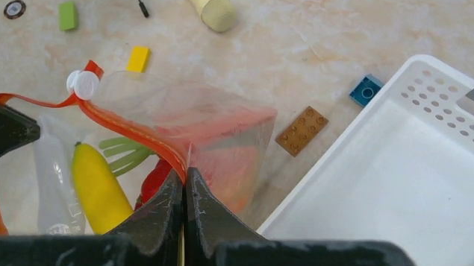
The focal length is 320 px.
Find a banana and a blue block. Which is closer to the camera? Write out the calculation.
Banana: at (104, 203), depth ≈ 24.9 cm
Blue block: at (366, 89), depth ≈ 40.3 cm
Comparison: 24.9 < 40.3
Closer: banana
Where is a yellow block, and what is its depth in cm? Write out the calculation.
Location: (139, 55)
Endpoints: (134, 71), (143, 47)
Apparent size = √((143 − 134)² + (71 − 47)²) = 26 px
Actual size ≈ 3.9 cm
Distance from the camera = focal length × actual size / apparent size = 320 × 3.9 / 26 = 48.0 cm
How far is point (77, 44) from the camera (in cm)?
51.1
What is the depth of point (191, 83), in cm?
45.7
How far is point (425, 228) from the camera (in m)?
0.354
